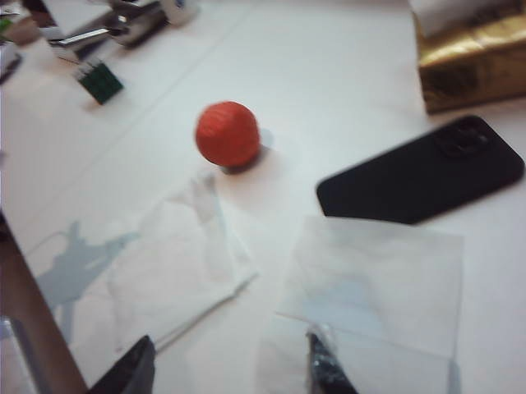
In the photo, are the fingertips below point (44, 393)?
no
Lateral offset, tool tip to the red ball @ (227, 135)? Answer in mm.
left by 41
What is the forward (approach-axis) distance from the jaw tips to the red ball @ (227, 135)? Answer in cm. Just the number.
31.0
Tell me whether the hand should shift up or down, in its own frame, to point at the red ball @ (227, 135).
down
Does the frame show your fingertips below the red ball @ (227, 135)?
yes
